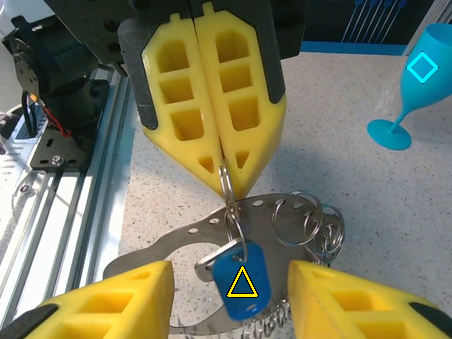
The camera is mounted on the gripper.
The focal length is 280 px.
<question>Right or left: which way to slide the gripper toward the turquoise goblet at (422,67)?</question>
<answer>Right</answer>
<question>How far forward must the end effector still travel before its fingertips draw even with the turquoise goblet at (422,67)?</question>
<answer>Approx. 31.2 cm</answer>
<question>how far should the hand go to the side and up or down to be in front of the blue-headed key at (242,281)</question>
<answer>Right: 0.4 cm, then down: 0.7 cm</answer>
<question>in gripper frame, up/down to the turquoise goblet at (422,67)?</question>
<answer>Up: 3.7 cm</answer>
